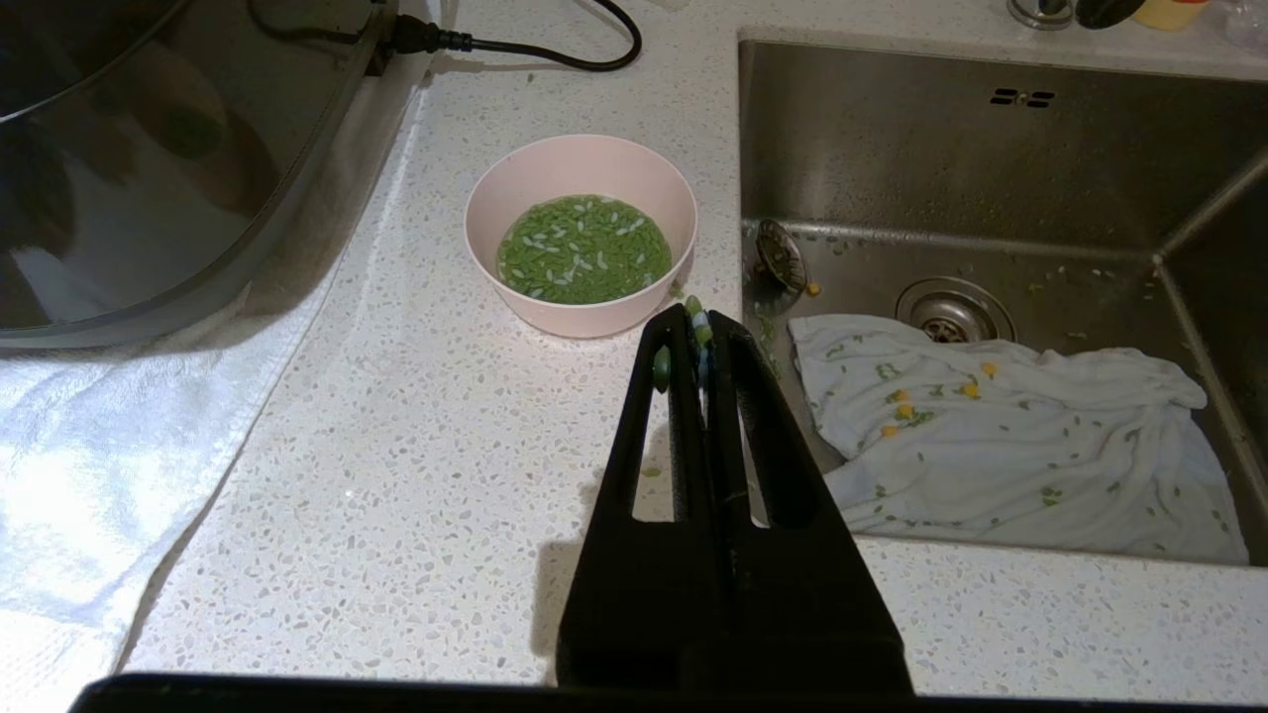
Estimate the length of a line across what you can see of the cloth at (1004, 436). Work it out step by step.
Physical size ≈ 35.9 cm
Endpoints: (812, 420), (1215, 454)
Apparent size = √((1215 − 812)² + (454 − 420)²) = 404 px
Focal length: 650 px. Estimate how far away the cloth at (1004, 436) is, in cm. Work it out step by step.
Depth = focal length × physical size ÷ apparent size = 650 × 35.9 ÷ 404 = 57.8 cm
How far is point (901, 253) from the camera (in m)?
0.657
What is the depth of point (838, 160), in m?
0.603
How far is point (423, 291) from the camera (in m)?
0.363
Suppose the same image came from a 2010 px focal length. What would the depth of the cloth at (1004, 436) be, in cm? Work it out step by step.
Depth = focal length × physical size ÷ apparent size = 2010 × 35.9 ÷ 404 = 178.6 cm
